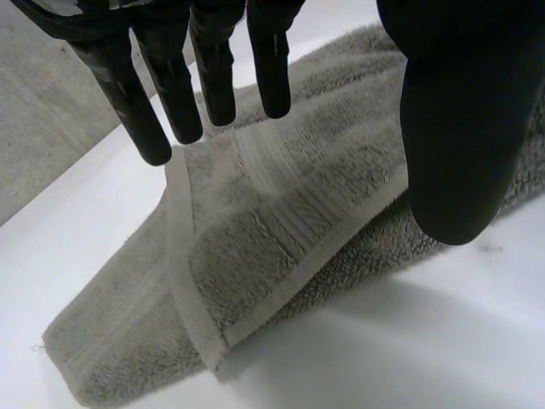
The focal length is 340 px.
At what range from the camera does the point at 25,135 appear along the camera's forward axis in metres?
0.57

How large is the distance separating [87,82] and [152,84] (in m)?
0.12

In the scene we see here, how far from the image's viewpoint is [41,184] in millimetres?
598

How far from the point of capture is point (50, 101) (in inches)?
23.16

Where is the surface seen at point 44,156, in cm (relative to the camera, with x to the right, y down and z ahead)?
(-41.0, -9.2, 59.4)

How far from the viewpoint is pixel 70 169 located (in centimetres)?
60.5

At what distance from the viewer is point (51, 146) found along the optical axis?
59.9 centimetres

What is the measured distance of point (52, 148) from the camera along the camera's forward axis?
23.66 inches

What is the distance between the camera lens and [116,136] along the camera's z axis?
61.2cm

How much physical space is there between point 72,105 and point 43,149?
0.10 metres

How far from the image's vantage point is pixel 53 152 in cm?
60.3

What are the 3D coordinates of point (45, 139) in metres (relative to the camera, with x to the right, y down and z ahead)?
(-0.407, -0.122, 0.592)

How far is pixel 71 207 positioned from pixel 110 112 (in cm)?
29.2

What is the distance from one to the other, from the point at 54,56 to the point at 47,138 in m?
0.14
